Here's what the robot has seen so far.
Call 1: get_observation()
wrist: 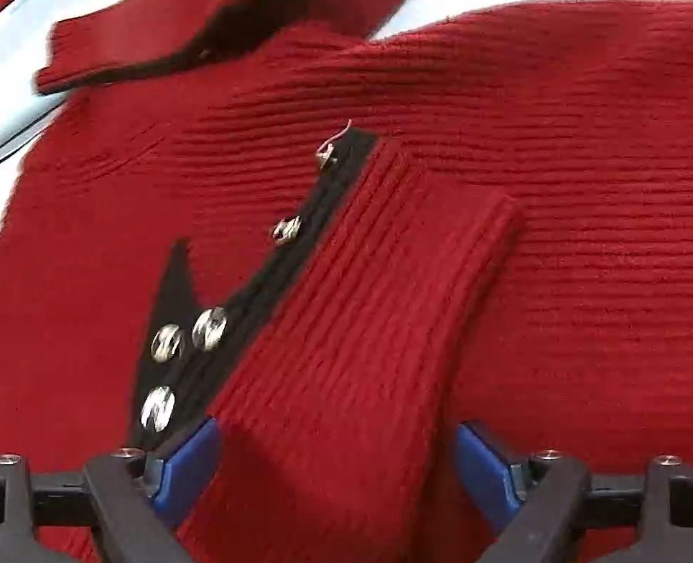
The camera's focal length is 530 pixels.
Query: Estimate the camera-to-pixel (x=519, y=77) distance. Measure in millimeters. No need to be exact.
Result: 197
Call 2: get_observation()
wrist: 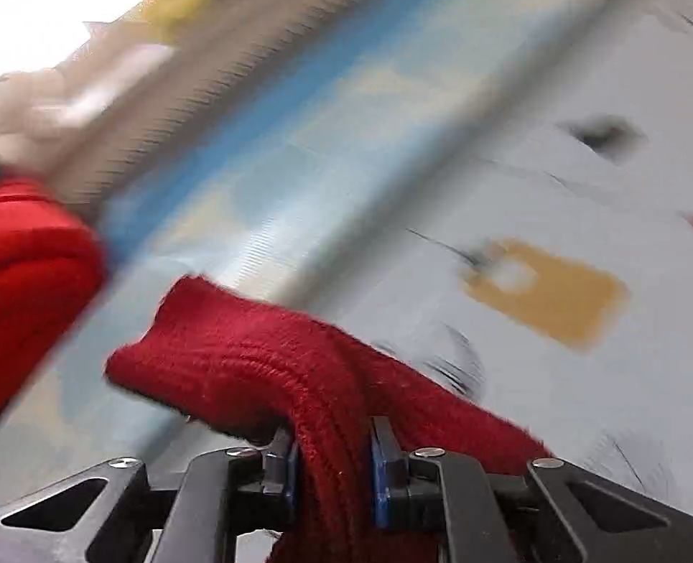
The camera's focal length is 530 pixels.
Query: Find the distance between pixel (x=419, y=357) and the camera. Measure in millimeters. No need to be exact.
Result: 367
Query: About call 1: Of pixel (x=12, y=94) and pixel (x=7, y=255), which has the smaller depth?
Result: pixel (x=7, y=255)
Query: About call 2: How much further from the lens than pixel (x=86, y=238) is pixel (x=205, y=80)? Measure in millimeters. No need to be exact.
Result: 422
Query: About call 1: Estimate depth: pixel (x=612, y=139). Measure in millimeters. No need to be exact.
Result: 179
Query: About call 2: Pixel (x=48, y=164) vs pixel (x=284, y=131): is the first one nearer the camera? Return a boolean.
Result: False
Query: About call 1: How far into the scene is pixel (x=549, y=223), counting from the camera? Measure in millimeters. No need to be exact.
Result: 176
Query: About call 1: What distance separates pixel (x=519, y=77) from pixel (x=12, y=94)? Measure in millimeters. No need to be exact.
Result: 387
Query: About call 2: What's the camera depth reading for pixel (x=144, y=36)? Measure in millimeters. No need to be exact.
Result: 1001
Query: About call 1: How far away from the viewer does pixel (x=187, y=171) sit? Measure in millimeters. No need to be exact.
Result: 234
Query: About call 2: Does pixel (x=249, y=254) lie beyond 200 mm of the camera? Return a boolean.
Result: True
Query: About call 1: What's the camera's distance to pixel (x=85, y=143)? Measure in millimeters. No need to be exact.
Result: 269
